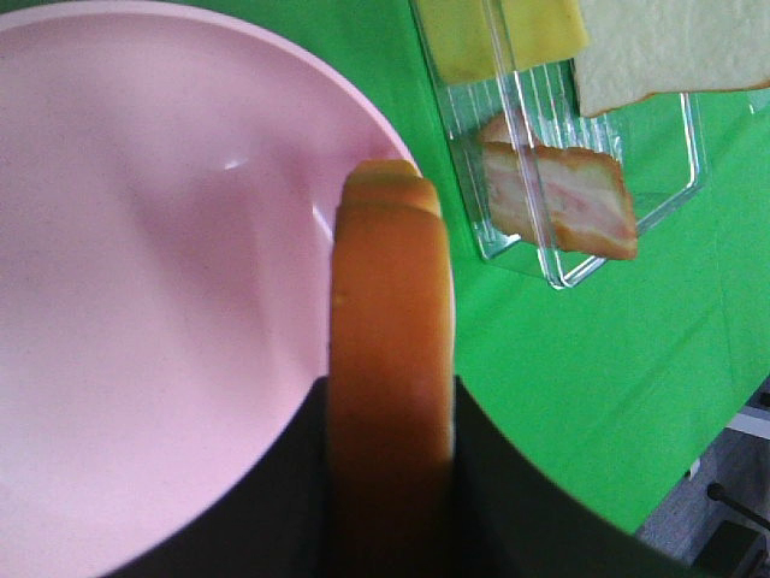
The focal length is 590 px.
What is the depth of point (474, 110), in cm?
26.9
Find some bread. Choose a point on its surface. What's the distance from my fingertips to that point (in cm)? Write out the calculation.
Where the fingertips would meet: pixel (382, 418), depth ≈ 12.1 cm
Bread: pixel (391, 394), depth ≈ 8.2 cm
Ahead = object depth - fingertip depth = 8.2 - 12.1 = -3.9 cm
Right of the fingertips ≈ 0.1 cm
Down from the fingertips ≈ -1.3 cm
Straight-line distance = √(ahead² + right² + down²) = √((-3.9)² + 0.1² + (-1.3)²) = 4.1 cm
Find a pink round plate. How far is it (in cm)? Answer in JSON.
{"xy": [181, 147], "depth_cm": 19.5}
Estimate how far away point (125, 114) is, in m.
0.182
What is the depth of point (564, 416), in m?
0.345
